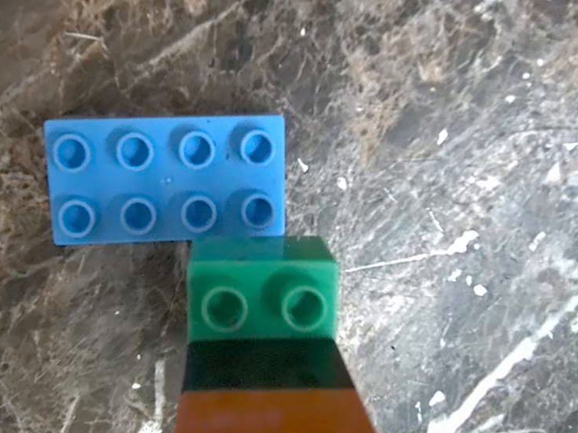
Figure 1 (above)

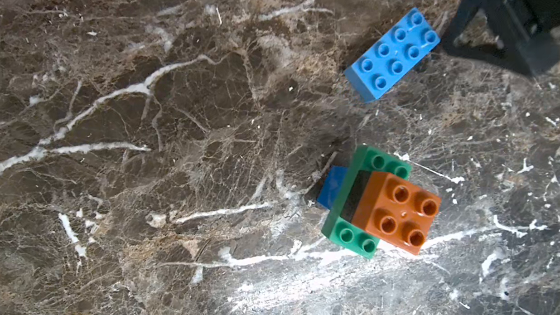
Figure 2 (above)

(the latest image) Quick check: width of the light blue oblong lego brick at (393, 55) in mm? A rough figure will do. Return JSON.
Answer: {"value_mm": 31}
